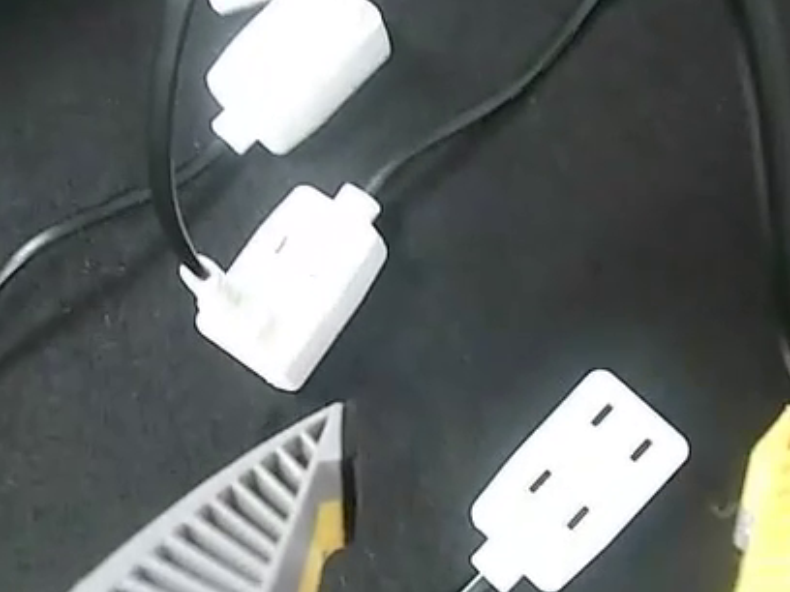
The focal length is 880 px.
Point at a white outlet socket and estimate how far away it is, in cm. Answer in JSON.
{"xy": [577, 453], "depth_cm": 21.3}
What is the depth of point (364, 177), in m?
0.256
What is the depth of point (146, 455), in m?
0.240
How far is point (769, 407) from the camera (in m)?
0.224
